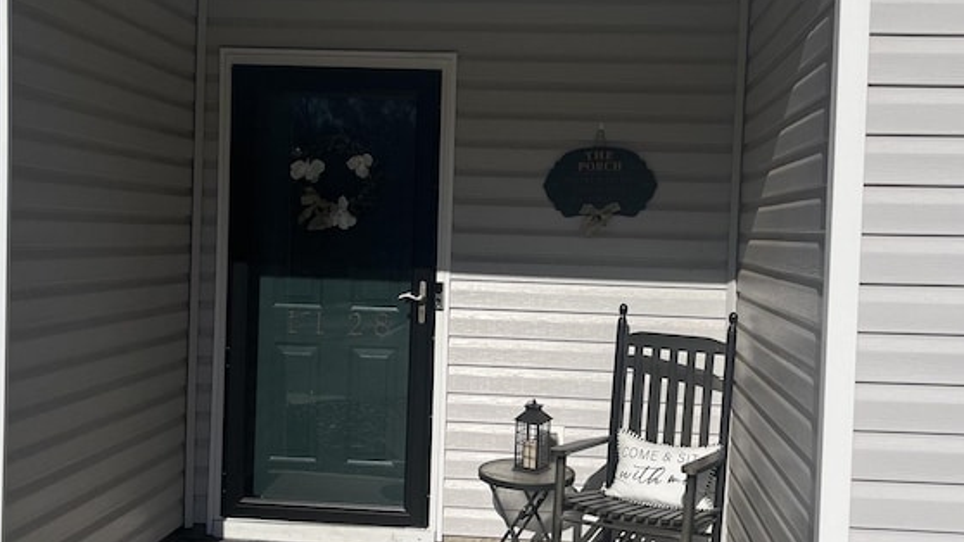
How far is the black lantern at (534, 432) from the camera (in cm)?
415.6
